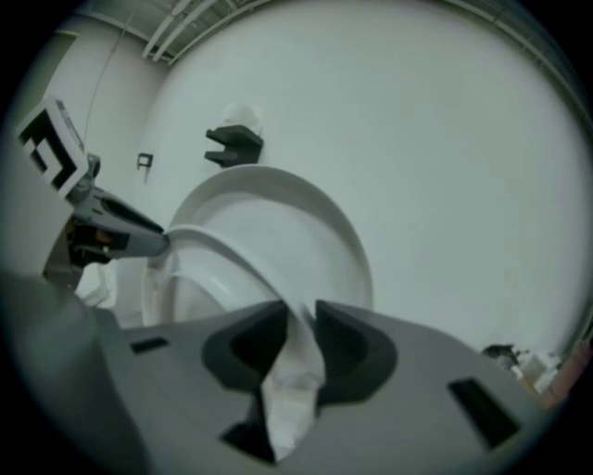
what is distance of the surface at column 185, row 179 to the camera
Depth: 0.508 m.
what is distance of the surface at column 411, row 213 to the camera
Depth: 0.265 m.
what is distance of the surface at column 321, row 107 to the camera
Depth: 0.302 m.
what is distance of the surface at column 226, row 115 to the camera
Depth: 0.300 m.
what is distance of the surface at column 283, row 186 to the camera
Depth: 0.168 m.
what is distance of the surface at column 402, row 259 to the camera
Depth: 0.280 m.
